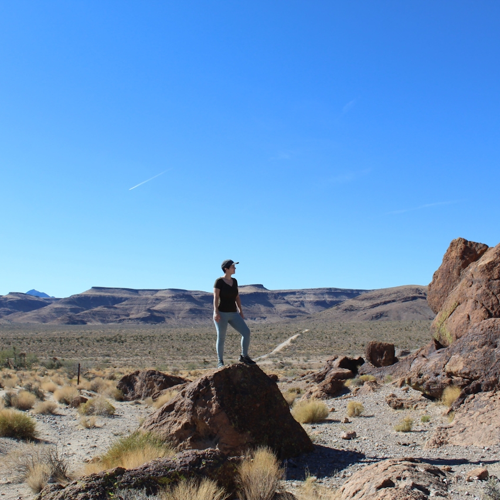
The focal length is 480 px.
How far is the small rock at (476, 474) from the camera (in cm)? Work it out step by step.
Opposite edges: (465, 474), (489, 473)
Actual span ≈ 27.9 cm
Apparent span = √((489 - 465)² + (474 - 473)²) = 24 px
Depth = focal length · actual span / apparent span = 480 · 27.9 / 24 = 558.0 cm
